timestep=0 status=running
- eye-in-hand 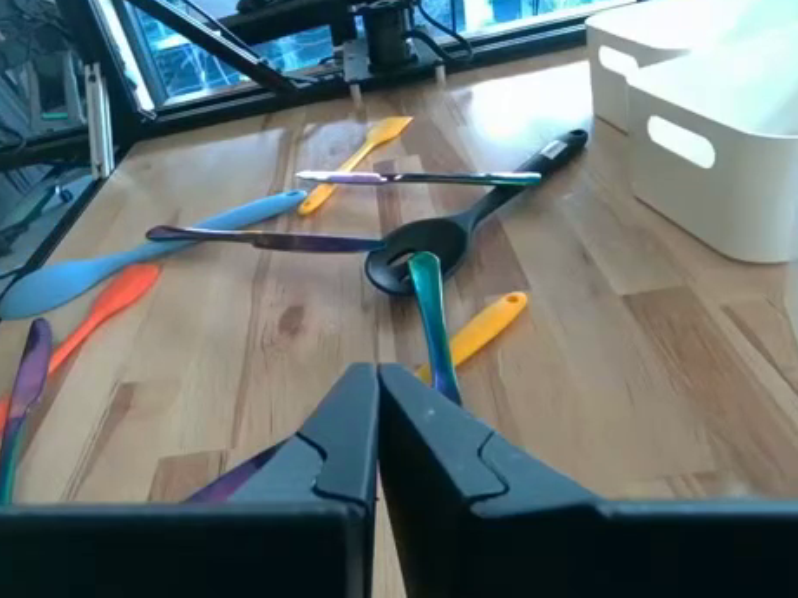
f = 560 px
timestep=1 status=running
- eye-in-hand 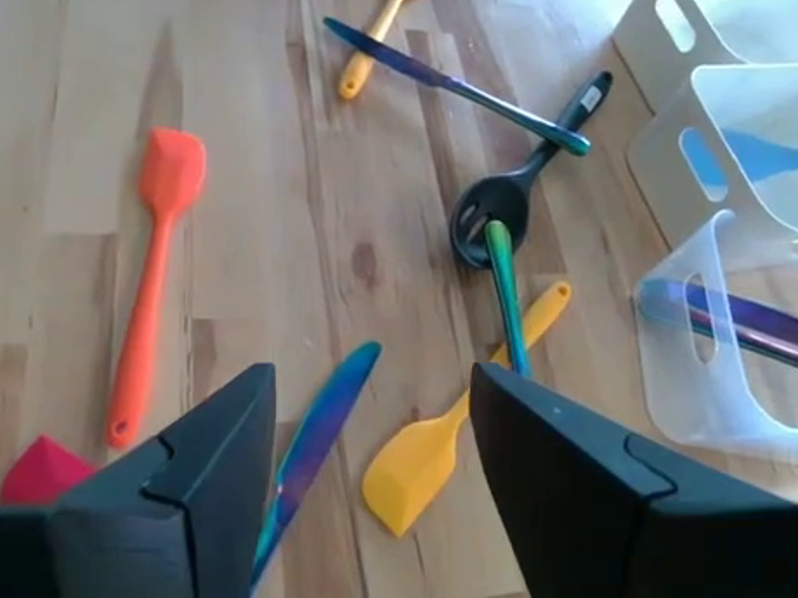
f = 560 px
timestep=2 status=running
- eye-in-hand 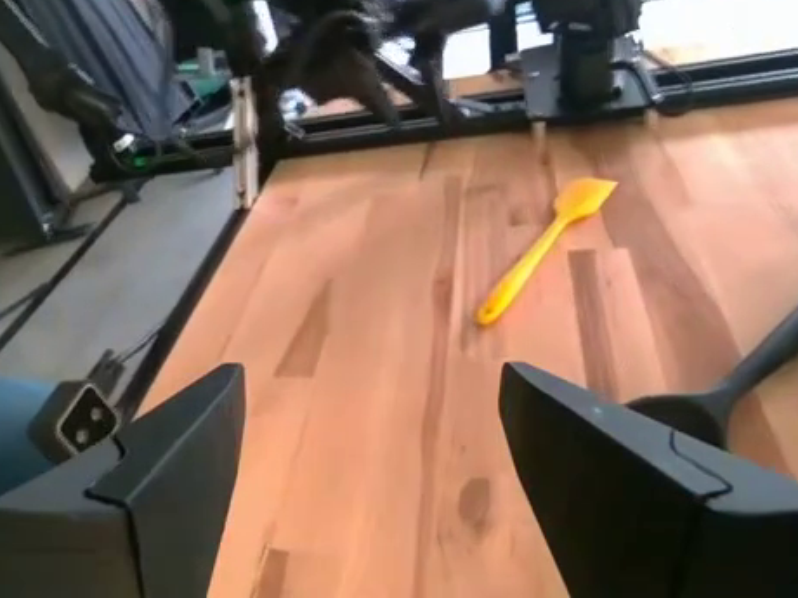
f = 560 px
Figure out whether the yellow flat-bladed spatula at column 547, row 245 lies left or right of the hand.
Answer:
right
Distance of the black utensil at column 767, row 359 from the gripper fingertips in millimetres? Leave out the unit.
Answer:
312
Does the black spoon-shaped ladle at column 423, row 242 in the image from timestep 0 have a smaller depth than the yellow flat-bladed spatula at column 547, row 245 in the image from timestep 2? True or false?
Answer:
true
